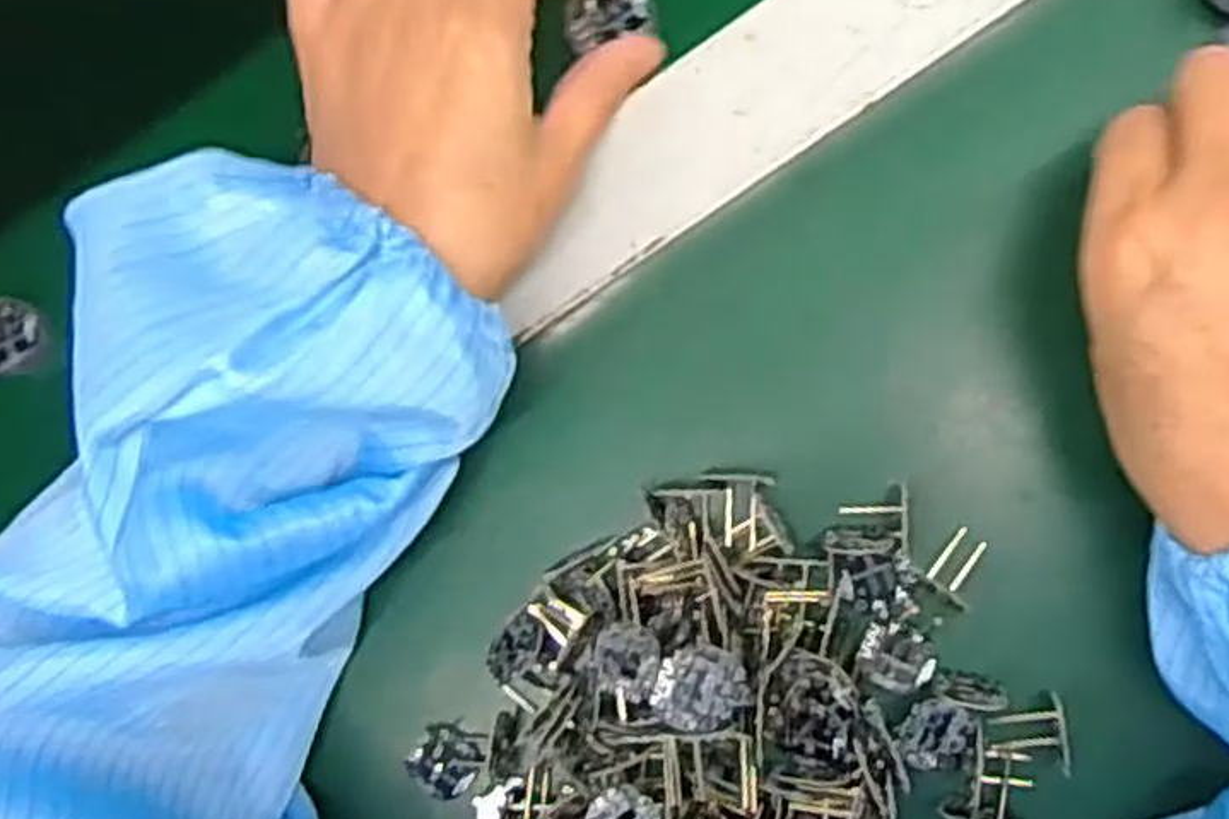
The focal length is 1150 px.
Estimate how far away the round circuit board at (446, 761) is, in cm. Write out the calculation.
Edge pixels: (464, 727), (431, 796)
Actual size ≈ 2.6 cm
Apparent size = √((464 − 431)² + (796 − 727)²) = 76 px
Distance = focal length × actual size / apparent size = 1150 × 2.6 / 76 = 39.3 cm
